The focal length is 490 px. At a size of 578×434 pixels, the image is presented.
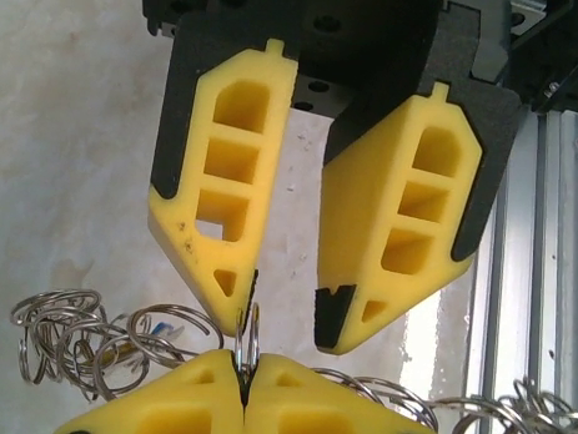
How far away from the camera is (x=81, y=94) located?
0.386m

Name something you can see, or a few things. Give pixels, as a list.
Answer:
- keyring [81, 337]

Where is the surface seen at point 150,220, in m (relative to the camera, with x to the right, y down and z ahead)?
(-0.030, 0.001, 0.105)

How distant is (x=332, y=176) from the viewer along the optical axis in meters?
0.147

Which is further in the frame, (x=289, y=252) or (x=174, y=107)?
(x=289, y=252)

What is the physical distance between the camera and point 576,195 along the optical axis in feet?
1.311

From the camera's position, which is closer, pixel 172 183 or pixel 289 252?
pixel 172 183

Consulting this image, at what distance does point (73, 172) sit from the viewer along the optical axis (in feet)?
1.185

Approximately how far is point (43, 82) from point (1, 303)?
184 mm

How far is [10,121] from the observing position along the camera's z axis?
1.215ft

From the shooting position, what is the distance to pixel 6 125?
36.9 centimetres

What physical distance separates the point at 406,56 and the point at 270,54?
37 millimetres

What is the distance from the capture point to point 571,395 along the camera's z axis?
342 mm

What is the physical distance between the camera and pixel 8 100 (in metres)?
0.377

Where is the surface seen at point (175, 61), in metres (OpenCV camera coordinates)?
(-0.023, -0.032, 0.097)

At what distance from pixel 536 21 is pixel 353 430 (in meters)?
0.112

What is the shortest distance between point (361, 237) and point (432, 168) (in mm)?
24

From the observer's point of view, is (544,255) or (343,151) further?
(544,255)
